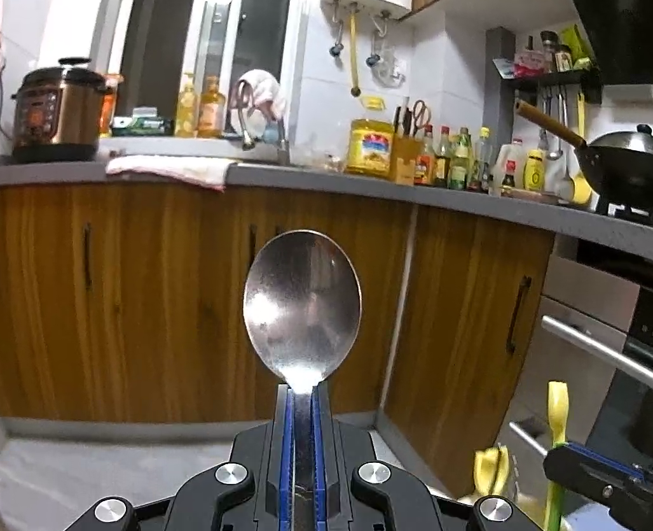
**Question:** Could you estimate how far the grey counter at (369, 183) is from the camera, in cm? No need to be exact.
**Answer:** Roughly 98 centimetres

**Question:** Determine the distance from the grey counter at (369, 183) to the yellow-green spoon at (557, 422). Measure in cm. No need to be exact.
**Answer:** Roughly 87 centimetres

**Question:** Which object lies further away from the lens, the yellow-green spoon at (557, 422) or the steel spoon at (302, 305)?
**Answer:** The yellow-green spoon

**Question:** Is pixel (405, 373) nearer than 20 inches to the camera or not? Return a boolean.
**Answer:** False

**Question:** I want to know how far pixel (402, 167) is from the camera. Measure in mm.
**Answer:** Roughly 1405 millimetres

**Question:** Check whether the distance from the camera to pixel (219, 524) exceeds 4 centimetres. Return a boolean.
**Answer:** True

